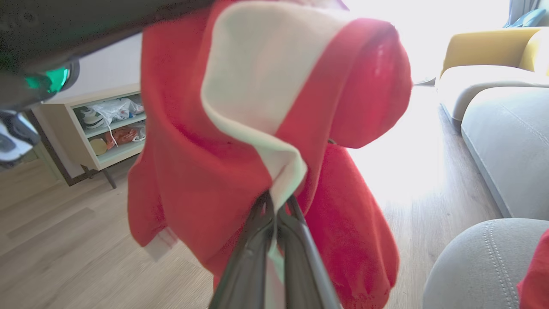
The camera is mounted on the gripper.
In the depth comparison of pixel 505,162 and pixel 475,158, the closer one is pixel 505,162.
The distance between the lens and pixel 123,237 is 0.889 m.
The real-world distance between pixel 495,52 and pixel 505,162 is approximately 1.895 m.
The camera sees pixel 464,25 at a depth of 2.575 m.
The depth at pixel 418,265 is 0.643 m.
